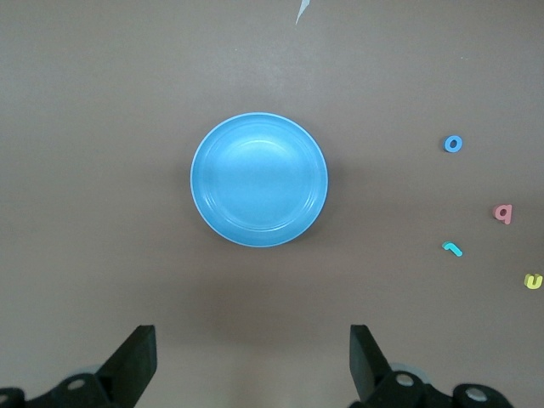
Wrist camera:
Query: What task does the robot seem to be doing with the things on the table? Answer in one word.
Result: Sorting
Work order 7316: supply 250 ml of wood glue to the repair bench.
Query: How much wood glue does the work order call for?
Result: 250 ml
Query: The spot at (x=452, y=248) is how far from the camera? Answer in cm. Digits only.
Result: 52.2
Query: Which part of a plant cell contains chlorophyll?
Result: The chloroplasts
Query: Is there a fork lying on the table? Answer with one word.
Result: No
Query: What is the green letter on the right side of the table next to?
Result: There is no green letter there; the letters are blue, pink, light blue and yellow.
